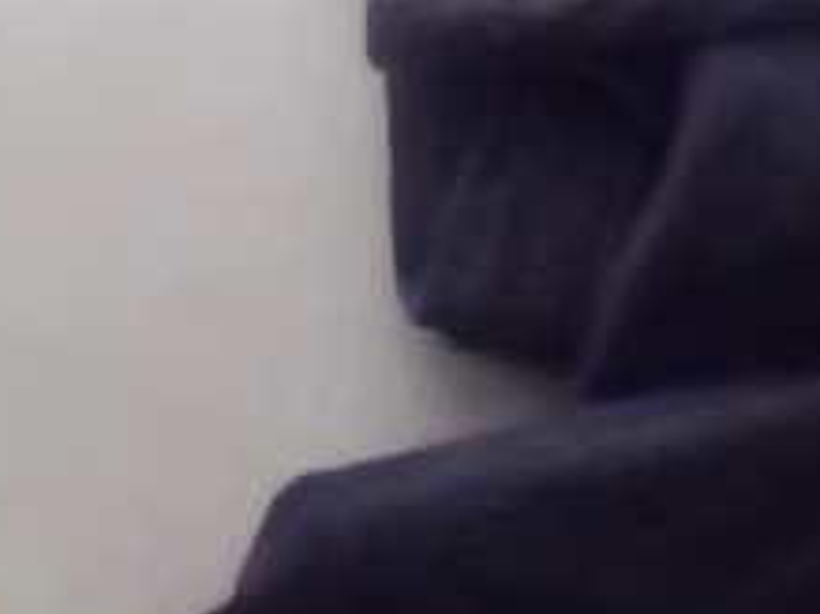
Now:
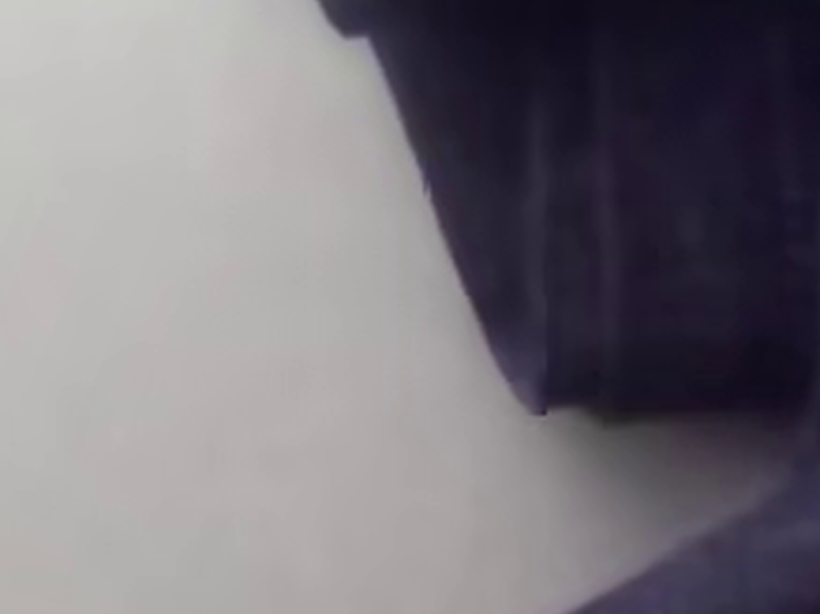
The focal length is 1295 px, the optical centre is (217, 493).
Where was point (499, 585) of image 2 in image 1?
[354, 435]
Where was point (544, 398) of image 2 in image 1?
[421, 319]
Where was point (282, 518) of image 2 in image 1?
[225, 354]
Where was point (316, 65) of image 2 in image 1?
[342, 76]
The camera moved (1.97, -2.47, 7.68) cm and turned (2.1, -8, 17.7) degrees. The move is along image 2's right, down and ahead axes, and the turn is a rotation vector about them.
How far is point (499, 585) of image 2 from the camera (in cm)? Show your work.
Same point in image 1: (354, 435)
Lens distortion: small
Corrected for the turn = (354, 435) rotated by (-2.1, 8, -17.7) degrees = (520, 413)
Shift in y = 413 − 585 = -172 px
Pixels from centre = 413 − 493 = -80 px
Depth = (focal length × move down − pixels from centre × move ahead) ÷ shift = (1295 × (-2.47) − (-80) × 7.68) ÷ (-172) = (-3198.65 − (-614.4)) ÷ (-172) = -2584.25 ÷ (-172) = 15.0 cm
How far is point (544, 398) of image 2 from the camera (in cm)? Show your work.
Same point in image 1: (421, 319)
Lens distortion: too large to triangulate
Depth ≈ 13.3 cm
